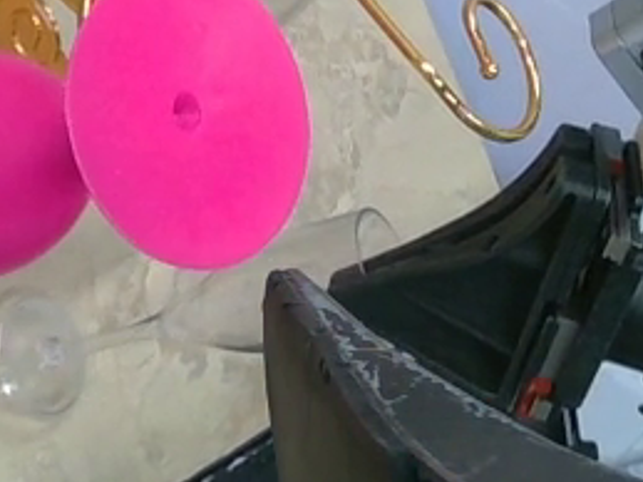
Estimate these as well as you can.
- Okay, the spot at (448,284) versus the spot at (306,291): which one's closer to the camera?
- The spot at (306,291).
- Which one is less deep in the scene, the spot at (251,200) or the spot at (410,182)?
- The spot at (251,200).
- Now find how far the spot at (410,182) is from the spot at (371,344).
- 712 mm.
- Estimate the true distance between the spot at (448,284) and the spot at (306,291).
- 266 mm.
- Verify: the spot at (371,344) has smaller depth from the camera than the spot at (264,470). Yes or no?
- Yes.
